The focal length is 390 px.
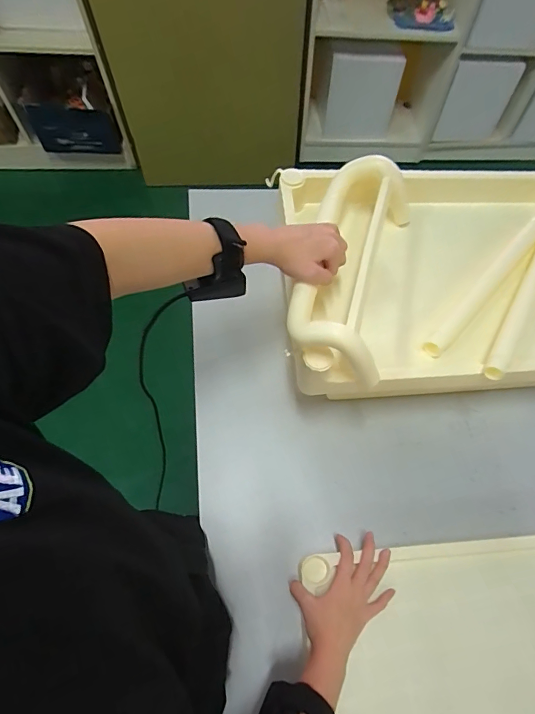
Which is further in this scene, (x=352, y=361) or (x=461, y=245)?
(x=461, y=245)

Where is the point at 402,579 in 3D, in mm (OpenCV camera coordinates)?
(177, 293, 445)

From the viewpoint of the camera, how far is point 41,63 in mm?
1668

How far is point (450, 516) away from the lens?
0.51 m

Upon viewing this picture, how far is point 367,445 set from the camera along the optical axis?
22.14 inches

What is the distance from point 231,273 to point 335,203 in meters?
0.23

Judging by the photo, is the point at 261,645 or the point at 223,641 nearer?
the point at 223,641

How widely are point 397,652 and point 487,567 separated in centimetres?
16.5

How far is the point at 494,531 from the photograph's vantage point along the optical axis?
493mm

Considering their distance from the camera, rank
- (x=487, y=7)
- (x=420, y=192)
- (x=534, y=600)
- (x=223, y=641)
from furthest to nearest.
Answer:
(x=487, y=7) > (x=420, y=192) > (x=534, y=600) > (x=223, y=641)

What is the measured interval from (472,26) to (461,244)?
4.812 ft

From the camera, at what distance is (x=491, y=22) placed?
1.58m

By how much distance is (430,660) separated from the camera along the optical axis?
1.344 ft

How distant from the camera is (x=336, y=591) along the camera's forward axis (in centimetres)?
42.2

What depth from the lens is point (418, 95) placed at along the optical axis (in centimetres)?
196.0

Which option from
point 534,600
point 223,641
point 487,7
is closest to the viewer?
point 223,641

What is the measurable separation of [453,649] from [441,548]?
0.13 meters

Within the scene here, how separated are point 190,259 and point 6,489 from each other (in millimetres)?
275

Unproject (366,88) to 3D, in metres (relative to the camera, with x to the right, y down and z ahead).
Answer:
(0.435, -1.077, 1.825)

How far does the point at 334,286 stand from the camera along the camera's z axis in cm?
57.2

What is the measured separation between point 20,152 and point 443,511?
2051 millimetres

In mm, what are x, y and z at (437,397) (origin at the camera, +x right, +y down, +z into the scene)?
(275, 72, 593)

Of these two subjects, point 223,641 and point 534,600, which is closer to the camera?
point 223,641
